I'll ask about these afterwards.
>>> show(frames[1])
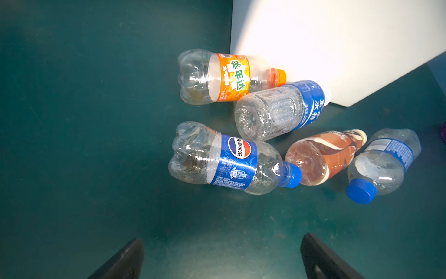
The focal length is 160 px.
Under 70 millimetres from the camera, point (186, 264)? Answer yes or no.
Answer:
No.
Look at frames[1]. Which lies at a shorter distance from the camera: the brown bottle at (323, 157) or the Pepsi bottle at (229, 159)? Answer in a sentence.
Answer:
The Pepsi bottle is closer to the camera.
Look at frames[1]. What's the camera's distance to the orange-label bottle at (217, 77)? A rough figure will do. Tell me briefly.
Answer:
About 183 millimetres.
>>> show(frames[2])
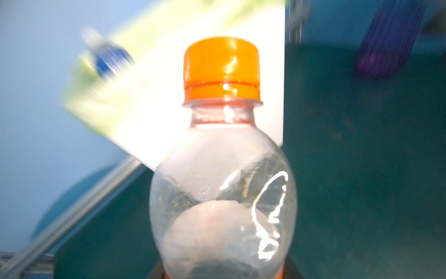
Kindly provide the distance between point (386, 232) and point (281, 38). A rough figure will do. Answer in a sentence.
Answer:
It's about 325 millimetres.
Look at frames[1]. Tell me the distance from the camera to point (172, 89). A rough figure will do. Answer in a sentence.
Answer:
It's roughly 222 millimetres from the lens.
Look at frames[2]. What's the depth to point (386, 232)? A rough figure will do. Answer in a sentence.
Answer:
I'd estimate 251 millimetres.
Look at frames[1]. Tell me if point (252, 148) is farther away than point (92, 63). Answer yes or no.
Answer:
No.
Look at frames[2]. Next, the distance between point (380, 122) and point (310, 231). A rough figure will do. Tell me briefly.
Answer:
Roughly 276 millimetres in a straight line.
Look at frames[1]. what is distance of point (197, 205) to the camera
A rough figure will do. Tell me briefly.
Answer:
Close to 186 millimetres.
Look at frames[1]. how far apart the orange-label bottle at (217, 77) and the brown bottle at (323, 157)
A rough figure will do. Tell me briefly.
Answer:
Straight line: 152 millimetres.
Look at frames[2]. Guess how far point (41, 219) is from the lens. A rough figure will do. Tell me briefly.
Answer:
Depth: 416 millimetres.
